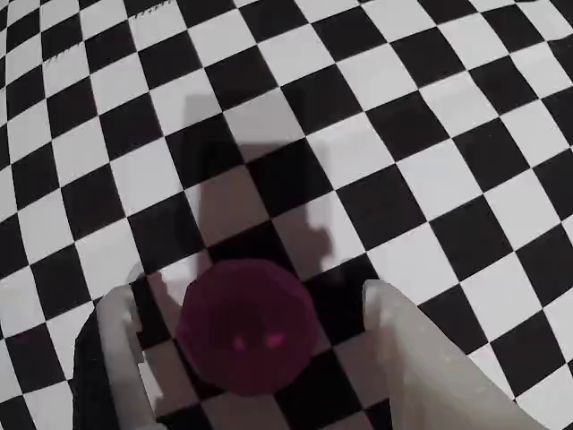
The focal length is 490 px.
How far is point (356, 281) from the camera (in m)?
0.136
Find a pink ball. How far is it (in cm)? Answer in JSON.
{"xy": [247, 329], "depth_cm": 10.5}
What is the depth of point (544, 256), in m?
0.137
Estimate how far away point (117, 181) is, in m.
0.146
